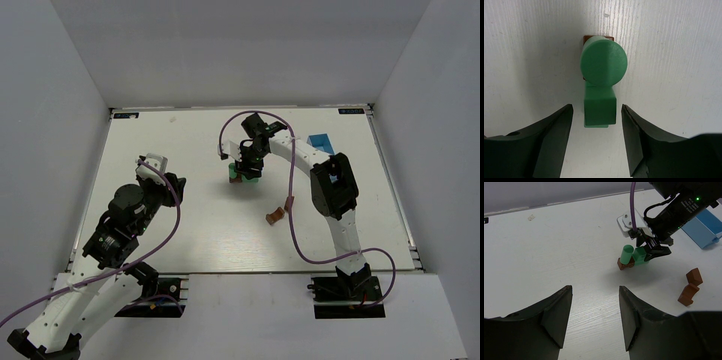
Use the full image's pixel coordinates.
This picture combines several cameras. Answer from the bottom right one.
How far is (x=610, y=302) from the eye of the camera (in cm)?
41.5

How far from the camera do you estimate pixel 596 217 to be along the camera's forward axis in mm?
578

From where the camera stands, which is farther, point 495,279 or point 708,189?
point 495,279

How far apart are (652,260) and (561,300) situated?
441 mm

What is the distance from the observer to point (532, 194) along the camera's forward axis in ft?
1.92

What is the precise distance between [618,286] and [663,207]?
0.44 m

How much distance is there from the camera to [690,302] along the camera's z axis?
399 millimetres

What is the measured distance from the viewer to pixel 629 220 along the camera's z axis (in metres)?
0.29

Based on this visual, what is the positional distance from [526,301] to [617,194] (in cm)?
57.8

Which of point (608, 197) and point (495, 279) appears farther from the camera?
point (608, 197)

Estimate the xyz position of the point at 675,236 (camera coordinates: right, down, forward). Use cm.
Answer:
(28.8, -14.0, 55.3)

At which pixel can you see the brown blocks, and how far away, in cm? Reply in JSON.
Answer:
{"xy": [688, 295], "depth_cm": 42.3}

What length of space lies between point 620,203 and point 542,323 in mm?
654

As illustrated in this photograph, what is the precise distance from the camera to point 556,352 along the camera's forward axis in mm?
98

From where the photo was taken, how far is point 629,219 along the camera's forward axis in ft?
0.97

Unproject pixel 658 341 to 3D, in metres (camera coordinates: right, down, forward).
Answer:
(0.021, 0.026, 0.054)

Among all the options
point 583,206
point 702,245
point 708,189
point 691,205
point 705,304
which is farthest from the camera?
point 583,206

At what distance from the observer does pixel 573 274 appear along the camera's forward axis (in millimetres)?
452
